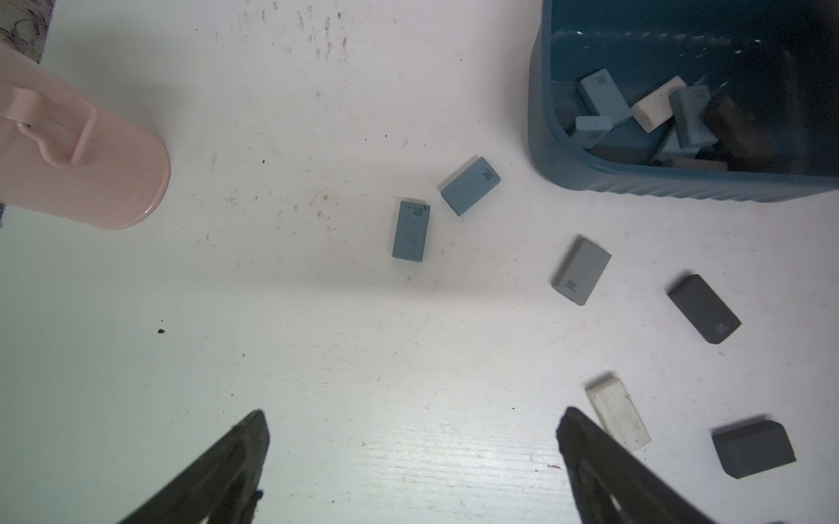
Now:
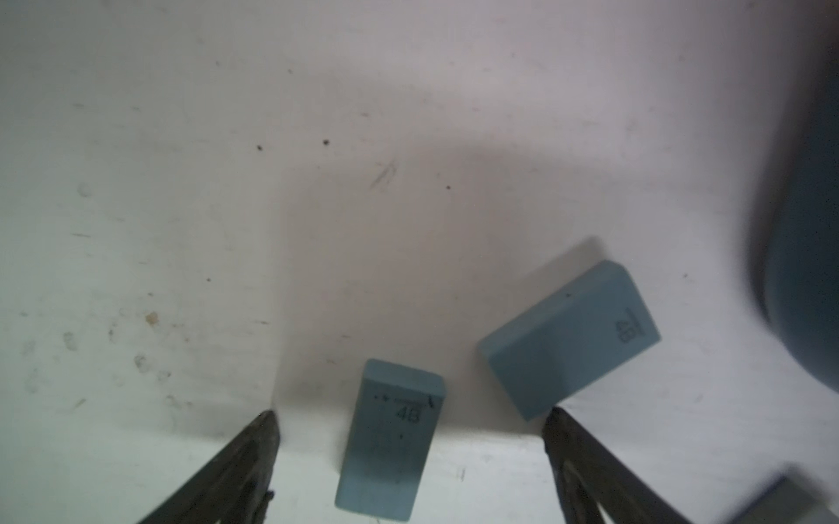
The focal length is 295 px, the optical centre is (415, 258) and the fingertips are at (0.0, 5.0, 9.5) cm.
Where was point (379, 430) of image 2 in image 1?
[407, 220]
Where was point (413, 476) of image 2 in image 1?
[421, 238]
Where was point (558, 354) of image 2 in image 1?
[465, 187]
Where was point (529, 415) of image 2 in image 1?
[459, 213]
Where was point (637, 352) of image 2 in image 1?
[492, 182]
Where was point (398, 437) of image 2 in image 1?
[414, 222]
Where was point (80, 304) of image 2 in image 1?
[301, 194]
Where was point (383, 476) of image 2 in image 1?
[410, 239]
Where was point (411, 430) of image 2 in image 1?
[419, 219]
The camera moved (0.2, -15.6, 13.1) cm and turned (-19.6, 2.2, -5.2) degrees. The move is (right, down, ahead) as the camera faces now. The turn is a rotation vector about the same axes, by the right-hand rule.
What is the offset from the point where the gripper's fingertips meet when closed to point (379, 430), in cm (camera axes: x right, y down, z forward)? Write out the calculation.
In image 1: (407, 220)
Lens distortion: small
With the camera's turn undone = (407, 220) rotated by (19.6, -2.2, 5.2) degrees = (403, 107)
Disparity in y = 107 - 430 = -323 px
Pixels from centre = 107 - 258 = -151 px
Depth = (focal length * move down - pixels from centre * move ahead) / disparity = (295 * (-15.6) - (-151) * 13.1) / (-323) = (-4602 - (-1978.1)) / (-323) = -2623.9 / (-323) = 8.1 cm
Right of the camera ≈ -1.0 cm
Down from the camera ≈ 4.5 cm
Offset = (right, down, depth) - fingertips = (-1.0, 4.5, 8.1) - (0.0, 5.0, 9.5) = (-1.0, -0.5, -1.4) cm
Between the fingers? maybe
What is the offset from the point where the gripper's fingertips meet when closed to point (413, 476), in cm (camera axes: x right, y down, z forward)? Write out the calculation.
In image 1: (421, 238)
Lens distortion: small
With the camera's turn undone = (421, 238) rotated by (19.6, -2.2, 5.2) degrees = (416, 130)
Disparity in y = 130 - 476 = -346 px
Pixels from centre = 130 - 258 = -128 px
Depth = (focal length * move down - pixels from centre * move ahead) / disparity = (295 * (-15.6) - (-128) * 13.1) / (-346) = (-4602 - (-1676.8)) / (-346) = -2925.2 / (-346) = 8.5 cm
Right of the camera ≈ 0.0 cm
Down from the camera ≈ 5.9 cm
Offset = (right, down, depth) - fingertips = (0.0, 5.9, 8.5) - (0.0, 5.0, 9.5) = (0.0, 0.9, -1.0) cm
Between the fingers? yes
